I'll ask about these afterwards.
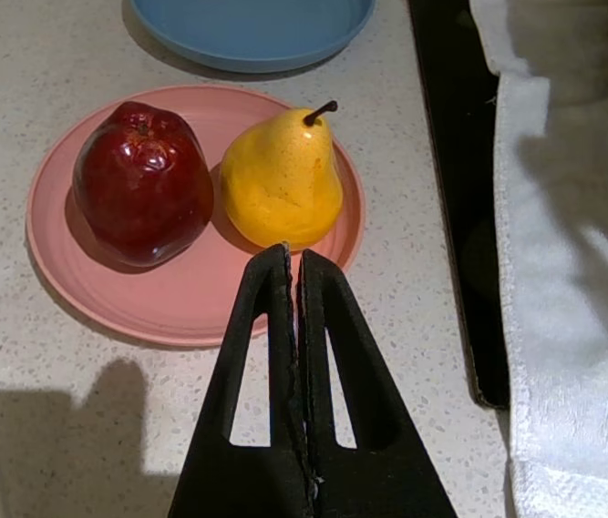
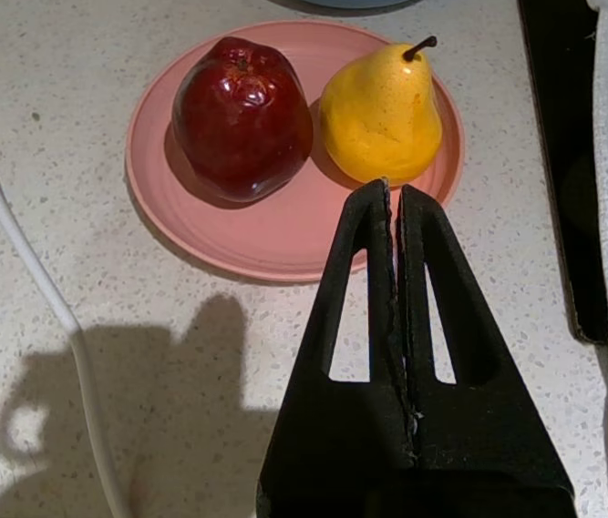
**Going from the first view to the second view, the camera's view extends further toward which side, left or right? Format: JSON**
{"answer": "left"}

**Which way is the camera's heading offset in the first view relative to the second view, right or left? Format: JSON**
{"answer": "right"}

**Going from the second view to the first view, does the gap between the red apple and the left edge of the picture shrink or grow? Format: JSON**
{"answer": "shrink"}

